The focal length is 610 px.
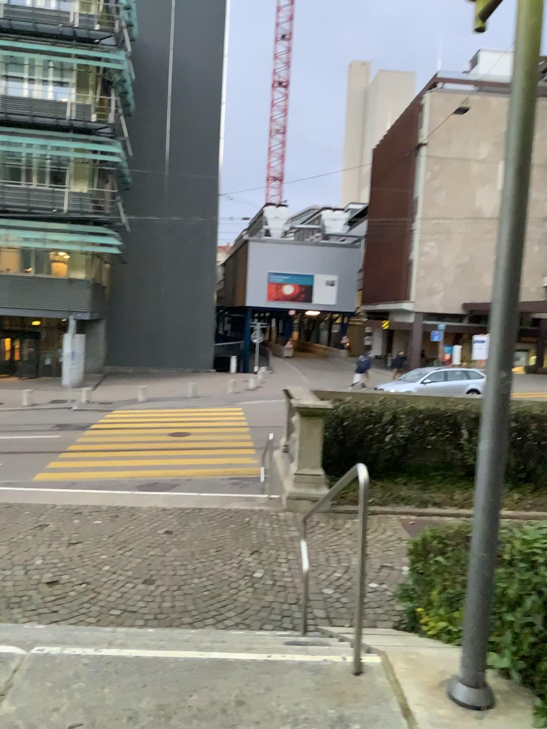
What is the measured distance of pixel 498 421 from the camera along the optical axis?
102 inches

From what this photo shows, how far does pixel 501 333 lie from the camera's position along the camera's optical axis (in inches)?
101

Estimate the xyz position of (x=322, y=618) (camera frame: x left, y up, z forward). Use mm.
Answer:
(-386, -2038, 4723)

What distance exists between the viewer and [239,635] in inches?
127

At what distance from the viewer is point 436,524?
14.8 ft

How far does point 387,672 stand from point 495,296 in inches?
71.7

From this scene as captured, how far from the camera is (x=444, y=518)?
450cm

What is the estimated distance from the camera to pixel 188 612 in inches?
171

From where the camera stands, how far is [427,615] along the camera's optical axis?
386 centimetres

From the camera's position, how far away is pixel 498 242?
255cm

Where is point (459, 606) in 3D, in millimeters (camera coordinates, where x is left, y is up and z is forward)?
(-1165, -1564, 3789)

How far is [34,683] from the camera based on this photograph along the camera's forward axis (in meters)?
2.61

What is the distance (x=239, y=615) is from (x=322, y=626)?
0.65 m

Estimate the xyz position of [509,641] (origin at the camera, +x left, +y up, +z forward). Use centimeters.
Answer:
(-118, -141, 301)
